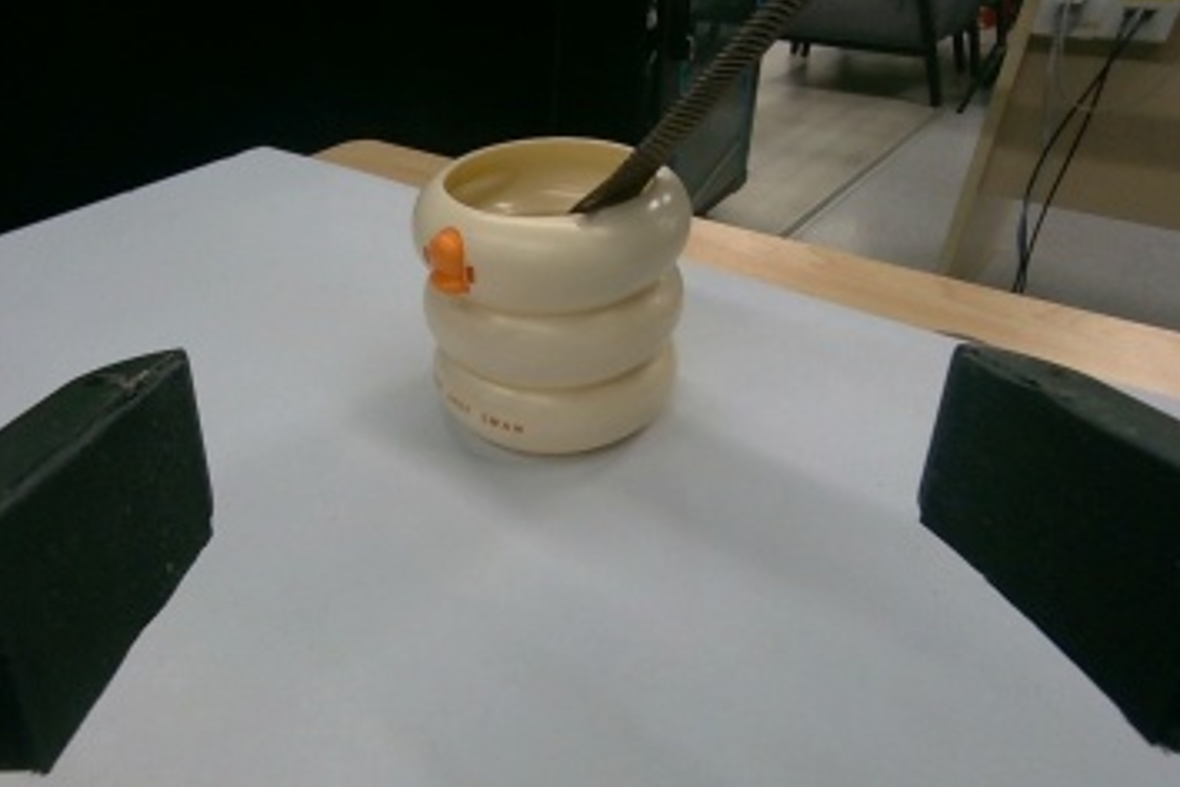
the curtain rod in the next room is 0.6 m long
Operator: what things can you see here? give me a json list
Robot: ["cream cup", "dark ridged strip", "two dark gripper fingers", "table with white top", "chair", "black cables", "wooden panel"]
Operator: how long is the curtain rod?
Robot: 0.6 m
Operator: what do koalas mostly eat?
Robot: koalas mostly eat eucalyptus leaves.
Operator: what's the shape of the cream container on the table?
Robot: it's round, like three fat rings stacked on top of each other.
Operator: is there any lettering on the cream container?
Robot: yes, near the bottom
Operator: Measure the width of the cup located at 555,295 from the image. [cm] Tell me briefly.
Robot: The cup located at 555,295 is roughly 9.6 cm across.
